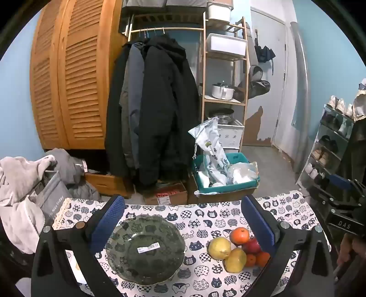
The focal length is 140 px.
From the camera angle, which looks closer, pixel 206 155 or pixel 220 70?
pixel 206 155

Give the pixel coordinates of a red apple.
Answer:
(251, 246)

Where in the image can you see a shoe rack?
[329,146]

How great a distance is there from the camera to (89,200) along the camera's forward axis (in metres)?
0.478

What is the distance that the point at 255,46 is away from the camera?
1065 mm

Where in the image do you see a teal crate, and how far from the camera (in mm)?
(225,182), 706 mm

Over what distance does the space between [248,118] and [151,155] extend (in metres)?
1.501

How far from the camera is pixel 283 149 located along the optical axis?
1.637 m

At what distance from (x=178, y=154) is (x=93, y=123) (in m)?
0.514

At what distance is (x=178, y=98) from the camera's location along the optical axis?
2.067 ft

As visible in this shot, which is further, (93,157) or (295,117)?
(295,117)

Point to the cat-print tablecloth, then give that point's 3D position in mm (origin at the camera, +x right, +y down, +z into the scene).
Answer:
(201, 217), at (67, 224, 458)

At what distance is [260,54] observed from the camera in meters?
1.087

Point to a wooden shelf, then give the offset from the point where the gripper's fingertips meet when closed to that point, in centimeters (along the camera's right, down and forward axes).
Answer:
(223, 100), offset (25.9, -36.6, 67.4)

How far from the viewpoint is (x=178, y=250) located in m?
0.344

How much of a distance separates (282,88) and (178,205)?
197.6 centimetres

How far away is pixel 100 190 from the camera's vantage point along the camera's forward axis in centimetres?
91.0

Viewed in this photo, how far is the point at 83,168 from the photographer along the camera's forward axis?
0.821 metres

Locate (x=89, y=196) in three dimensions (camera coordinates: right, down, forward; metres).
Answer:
(-0.652, 0.294, 0.807)

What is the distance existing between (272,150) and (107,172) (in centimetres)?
203.7

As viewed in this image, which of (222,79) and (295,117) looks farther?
(295,117)

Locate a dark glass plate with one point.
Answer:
(146,250)

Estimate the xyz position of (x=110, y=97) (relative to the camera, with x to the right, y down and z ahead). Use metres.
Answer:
(-0.348, -0.275, 0.576)
